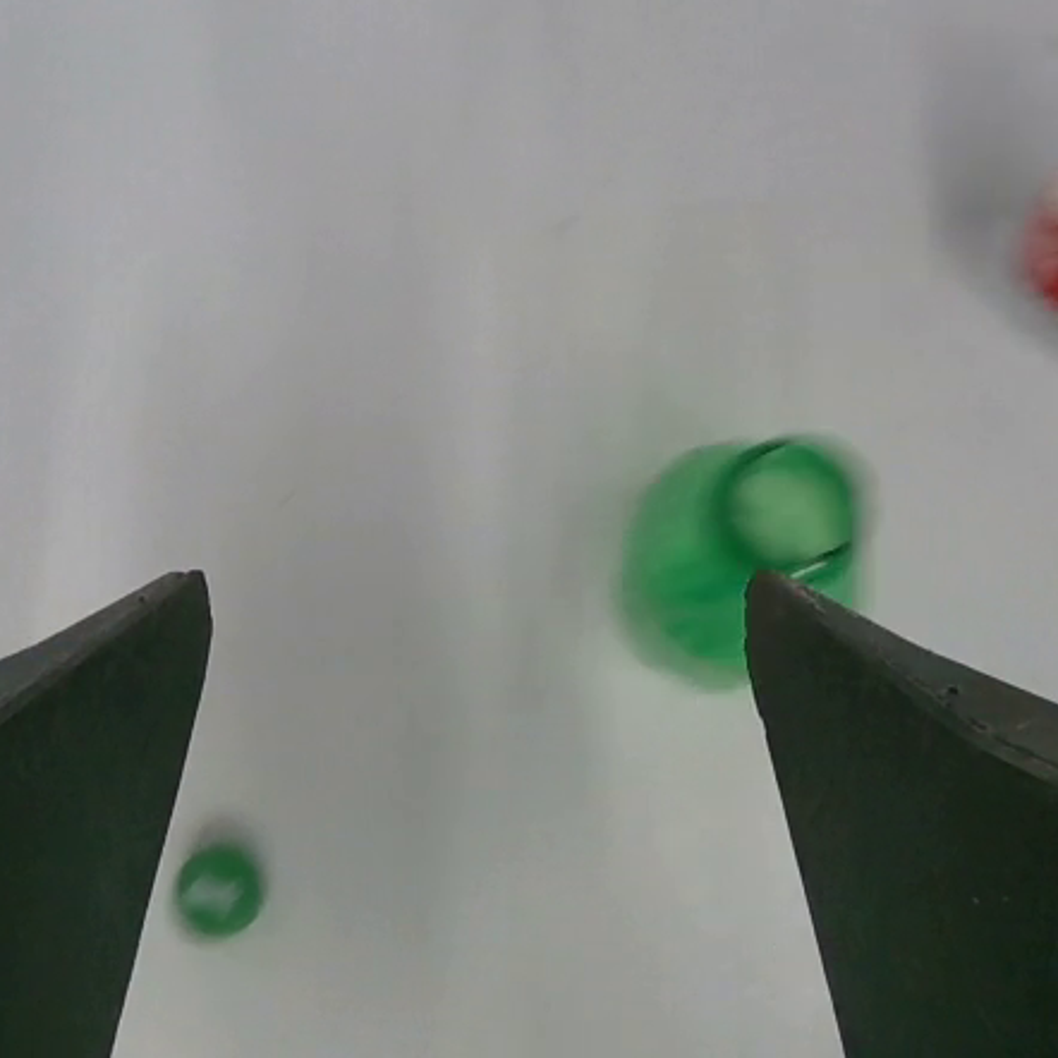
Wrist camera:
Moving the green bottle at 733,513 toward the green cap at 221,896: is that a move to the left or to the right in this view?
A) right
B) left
B) left
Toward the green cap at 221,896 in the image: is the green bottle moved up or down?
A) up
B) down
B) down
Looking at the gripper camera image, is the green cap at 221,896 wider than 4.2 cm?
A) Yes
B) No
B) No
